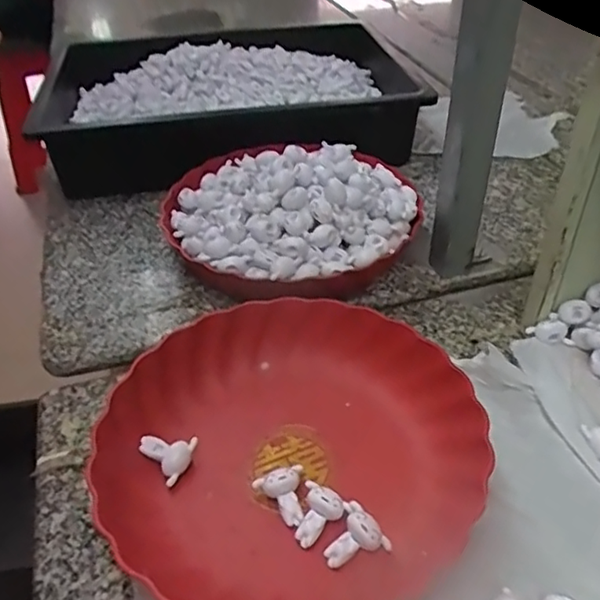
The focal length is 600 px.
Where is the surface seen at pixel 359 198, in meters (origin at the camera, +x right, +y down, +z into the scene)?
(0.053, -0.092, 0.538)

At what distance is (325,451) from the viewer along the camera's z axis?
0.427m

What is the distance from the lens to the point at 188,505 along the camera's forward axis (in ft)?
1.286

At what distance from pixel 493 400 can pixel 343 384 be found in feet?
0.376

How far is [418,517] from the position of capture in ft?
1.223

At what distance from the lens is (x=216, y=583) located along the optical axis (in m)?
0.354

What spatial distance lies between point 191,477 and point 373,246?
24.5cm

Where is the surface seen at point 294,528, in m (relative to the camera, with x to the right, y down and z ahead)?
(-0.004, 0.143, 0.374)

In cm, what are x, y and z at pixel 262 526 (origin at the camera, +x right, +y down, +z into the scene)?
(-2.4, 14.5, 38.1)

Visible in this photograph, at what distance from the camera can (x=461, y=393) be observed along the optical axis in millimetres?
404

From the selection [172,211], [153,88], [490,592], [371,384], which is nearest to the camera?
[490,592]

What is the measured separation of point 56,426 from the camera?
44.8cm

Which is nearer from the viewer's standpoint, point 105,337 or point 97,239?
point 105,337

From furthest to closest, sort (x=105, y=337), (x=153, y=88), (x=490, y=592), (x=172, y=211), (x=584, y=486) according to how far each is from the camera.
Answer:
(x=153, y=88), (x=172, y=211), (x=105, y=337), (x=584, y=486), (x=490, y=592)

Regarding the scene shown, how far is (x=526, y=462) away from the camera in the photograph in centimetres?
40.7

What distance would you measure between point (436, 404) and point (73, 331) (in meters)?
0.315

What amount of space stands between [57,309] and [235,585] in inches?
12.06

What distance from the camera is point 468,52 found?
441mm

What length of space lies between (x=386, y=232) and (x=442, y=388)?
0.612ft

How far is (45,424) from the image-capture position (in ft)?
1.467

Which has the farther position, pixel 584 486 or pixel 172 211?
pixel 172 211

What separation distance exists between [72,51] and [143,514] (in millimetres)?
680

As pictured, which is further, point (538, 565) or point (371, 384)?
point (371, 384)
